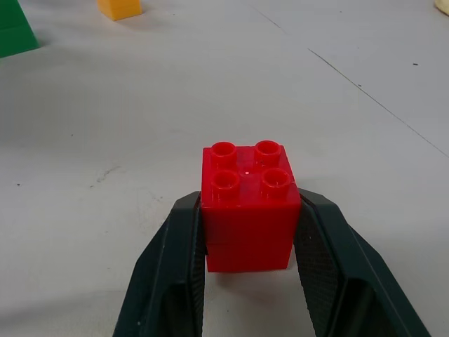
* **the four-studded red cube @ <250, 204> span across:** 2.7 centimetres.
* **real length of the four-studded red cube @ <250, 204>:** 4.3 centimetres.
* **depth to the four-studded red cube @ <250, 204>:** 7.8 centimetres.
